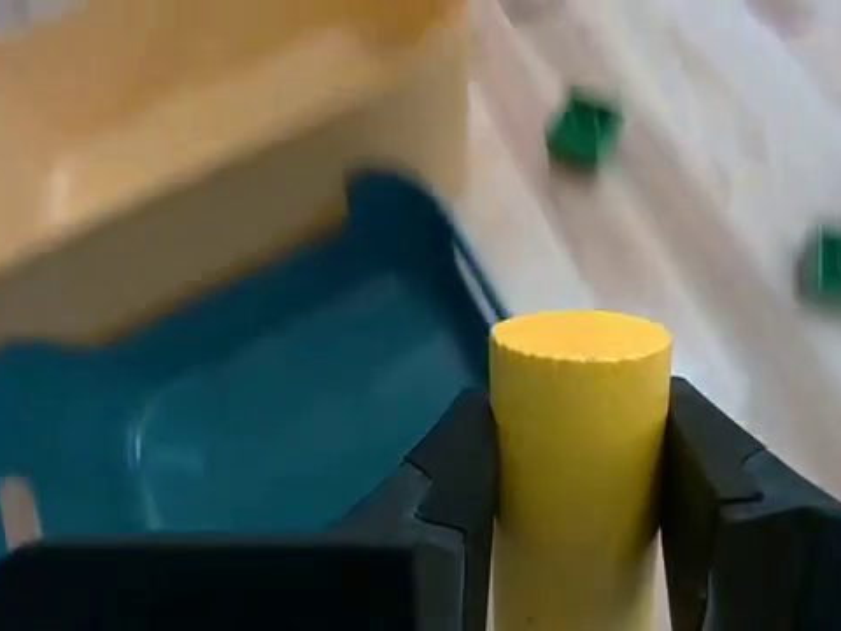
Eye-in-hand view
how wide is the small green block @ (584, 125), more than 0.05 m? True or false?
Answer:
False.
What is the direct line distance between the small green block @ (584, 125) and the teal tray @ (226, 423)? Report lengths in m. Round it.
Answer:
The small green block @ (584, 125) and the teal tray @ (226, 423) are 0.24 m apart.
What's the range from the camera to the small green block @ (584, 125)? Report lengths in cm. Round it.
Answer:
From the lens, the small green block @ (584, 125) is about 31 cm away.
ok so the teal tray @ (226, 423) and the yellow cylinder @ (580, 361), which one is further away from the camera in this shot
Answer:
As for the teal tray @ (226, 423) and the yellow cylinder @ (580, 361), the farther away is the teal tray.
